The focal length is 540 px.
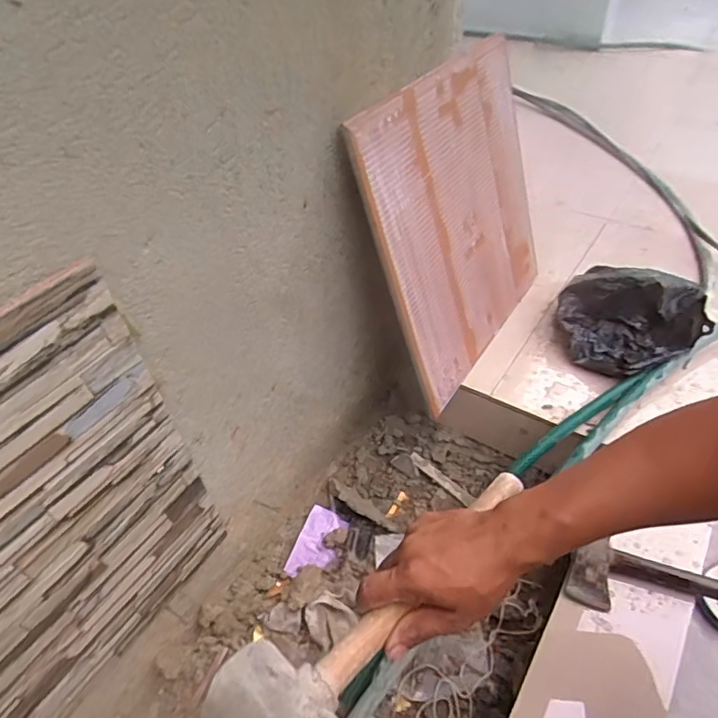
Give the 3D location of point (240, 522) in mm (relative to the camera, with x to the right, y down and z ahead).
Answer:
(-150, 207, 677)

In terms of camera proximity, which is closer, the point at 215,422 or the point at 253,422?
the point at 215,422

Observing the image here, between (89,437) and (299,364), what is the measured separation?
27.9 centimetres

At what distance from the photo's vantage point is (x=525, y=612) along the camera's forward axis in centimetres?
70.1

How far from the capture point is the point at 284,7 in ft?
1.463

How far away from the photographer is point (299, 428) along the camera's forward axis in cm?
71.8

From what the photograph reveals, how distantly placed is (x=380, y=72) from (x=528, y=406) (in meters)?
0.472

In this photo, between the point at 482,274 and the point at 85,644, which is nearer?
the point at 85,644

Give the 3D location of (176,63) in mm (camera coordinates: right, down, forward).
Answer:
(-133, -215, 390)

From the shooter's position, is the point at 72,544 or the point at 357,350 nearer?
the point at 72,544

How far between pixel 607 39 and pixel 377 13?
6.238 ft

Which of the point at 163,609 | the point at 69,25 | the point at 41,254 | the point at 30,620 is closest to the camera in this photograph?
the point at 69,25

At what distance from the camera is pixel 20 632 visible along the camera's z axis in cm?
43.5

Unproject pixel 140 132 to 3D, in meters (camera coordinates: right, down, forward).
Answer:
(-0.157, -0.162, 0.385)

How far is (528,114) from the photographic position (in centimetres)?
150.5

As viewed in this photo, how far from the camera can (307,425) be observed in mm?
736

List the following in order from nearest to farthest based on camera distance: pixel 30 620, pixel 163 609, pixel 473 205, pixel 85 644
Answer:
pixel 30 620
pixel 85 644
pixel 163 609
pixel 473 205

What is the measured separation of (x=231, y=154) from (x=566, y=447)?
594mm

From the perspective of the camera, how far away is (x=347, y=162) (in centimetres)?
57.2

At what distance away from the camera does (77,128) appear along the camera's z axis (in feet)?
1.146

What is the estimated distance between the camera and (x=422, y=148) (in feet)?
2.131

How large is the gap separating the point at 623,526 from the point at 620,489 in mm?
29

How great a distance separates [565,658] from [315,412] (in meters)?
0.494
